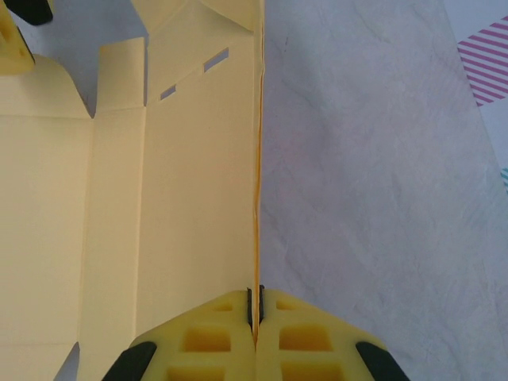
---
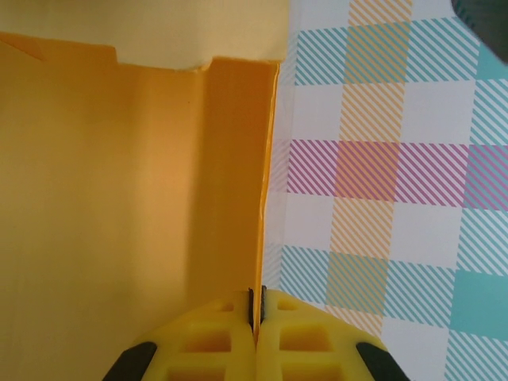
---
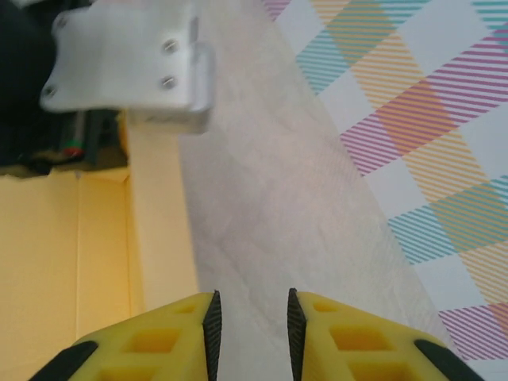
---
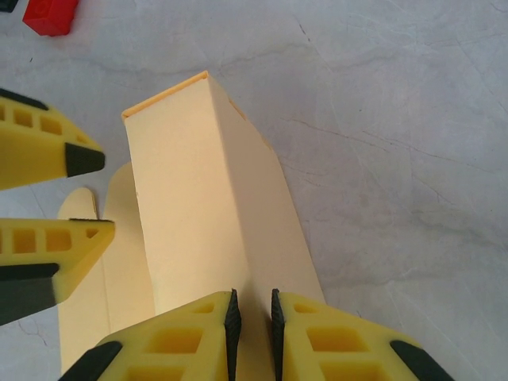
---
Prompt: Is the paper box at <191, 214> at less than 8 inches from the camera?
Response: Yes

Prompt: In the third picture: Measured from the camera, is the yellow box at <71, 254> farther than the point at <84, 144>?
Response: Yes

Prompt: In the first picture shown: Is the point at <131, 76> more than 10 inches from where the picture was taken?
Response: No

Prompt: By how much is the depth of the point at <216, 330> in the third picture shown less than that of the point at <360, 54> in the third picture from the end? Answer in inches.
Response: 15.2

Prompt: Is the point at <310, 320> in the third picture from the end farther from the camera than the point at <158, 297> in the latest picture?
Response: No

